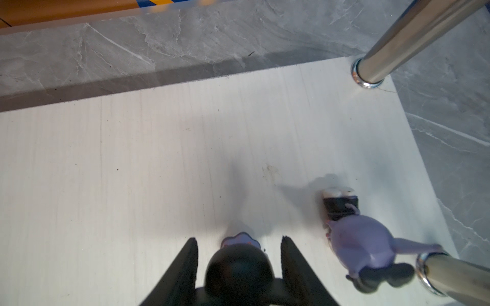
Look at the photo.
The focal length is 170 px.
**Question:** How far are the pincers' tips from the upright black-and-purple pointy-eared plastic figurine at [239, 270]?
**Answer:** Close to 1.8 cm.

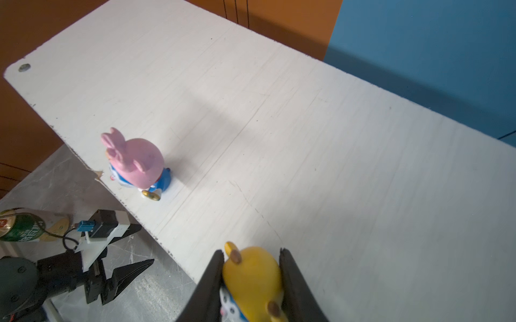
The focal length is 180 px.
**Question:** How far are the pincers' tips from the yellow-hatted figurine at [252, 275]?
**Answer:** Close to 1.7 cm.

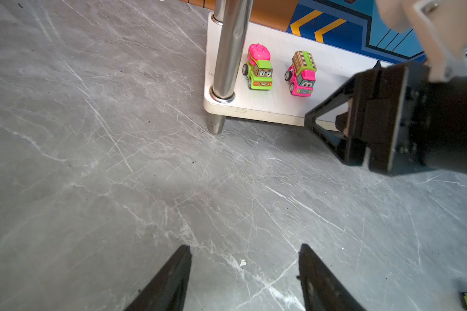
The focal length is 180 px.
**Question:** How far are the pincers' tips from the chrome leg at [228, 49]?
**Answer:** Close to 15.5 cm.

